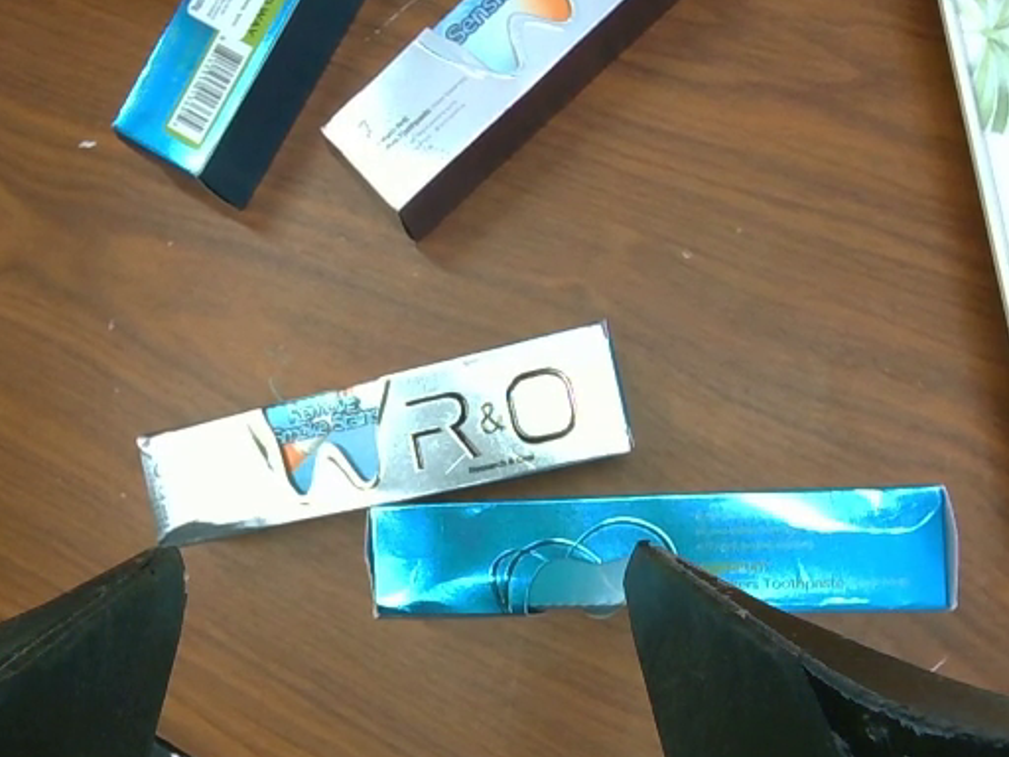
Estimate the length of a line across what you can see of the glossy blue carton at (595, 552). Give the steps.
Actual size ≈ 18.7 cm
Endpoints: (369, 556), (956, 547)
Size in the image = √((956 - 369)² + (556 - 547)²) = 587 px
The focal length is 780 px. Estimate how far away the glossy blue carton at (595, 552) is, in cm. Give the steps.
Distance = focal length × actual size / size in the image = 780 × 18.7 / 587 = 24.8 cm
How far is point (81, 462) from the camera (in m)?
0.36
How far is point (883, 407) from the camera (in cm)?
28.4
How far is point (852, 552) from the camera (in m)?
0.24
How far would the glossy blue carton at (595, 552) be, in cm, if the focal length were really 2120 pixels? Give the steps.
Distance = focal length × actual size / size in the image = 2120 × 18.7 / 587 = 67.5 cm
